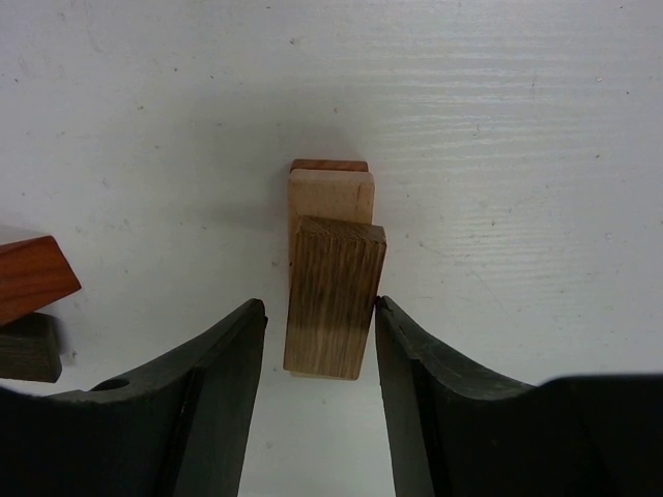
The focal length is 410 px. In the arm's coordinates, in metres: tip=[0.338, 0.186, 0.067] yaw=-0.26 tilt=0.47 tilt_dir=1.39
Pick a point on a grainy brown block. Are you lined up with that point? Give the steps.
Grainy brown block: pixel (339, 254)
Spot straight below the gripper: (319, 304)
Offset right in the image ≈ 0.008 m
Offset up in the image ≈ 0.023 m
Image right, in the arm's axes = (cos(yaw), sin(yaw)) = (cos(-0.26), sin(-0.26)) = (0.966, -0.257)
Image up, in the arm's axes = (-sin(yaw), cos(yaw)) = (0.257, 0.966)
Move = offset right × image right + offset up × image up = 0.008 × (0.966, -0.257) + 0.023 × (0.257, 0.966) = (0.014, 0.020) m
Target = tip + move = (0.338, 0.186) + (0.014, 0.020) = (0.352, 0.206) m
Distance to move = √(0.014² + 0.020²) = 0.024 m
Lined up (within 0.02 m)? 0.024 ≥ 0.02, so no
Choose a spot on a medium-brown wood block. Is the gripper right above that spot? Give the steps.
Medium-brown wood block: pixel (339, 196)
Spot straight below the gripper: (319, 304)
Offset right in the image ≈ 0.007 m
Offset up in the image ≈ 0.038 m
Image right, in the arm's axes = (cos(yaw), sin(yaw)) = (cos(-0.26), sin(-0.26)) = (0.966, -0.257)
Image up, in the arm's axes = (-sin(yaw), cos(yaw)) = (0.257, 0.966)
Move = offset right × image right + offset up × image up = 0.007 × (0.966, -0.257) + 0.038 × (0.257, 0.966) = (0.017, 0.035) m
Target = tip + move = (0.338, 0.186) + (0.017, 0.035) = (0.355, 0.221) m
Distance to move = √(0.017² + 0.035²) = 0.039 m
Lined up (within 0.02 m)? 0.039 ≥ 0.02, so no
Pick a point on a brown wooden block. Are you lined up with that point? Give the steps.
Brown wooden block: pixel (37, 276)
Spot straight below the gripper: (319, 304)
Offset right in the image ≈ -0.130 m
Offset up in the image ≈ -0.005 m (as if seen from straight overhead; perspective puts the point's pixel above the landing spot)
Image right, in the arm's axes = (cos(yaw), sin(yaw)) = (cos(-0.26), sin(-0.26)) = (0.966, -0.257)
Image up, in the arm's axes = (-sin(yaw), cos(yaw)) = (0.257, 0.966)
Move = offset right × image right + offset up × image up = -0.130 × (0.966, -0.257) + (-0.005) × (0.257, 0.966) = (-0.127, 0.029) m
Target = tip + move = (0.338, 0.186) + (-0.127, 0.029) = (0.211, 0.215) m
Distance to move = √((-0.127)² + 0.029²) = 0.130 m
Lined up (within 0.02 m)? 0.130 ≥ 0.02, so no
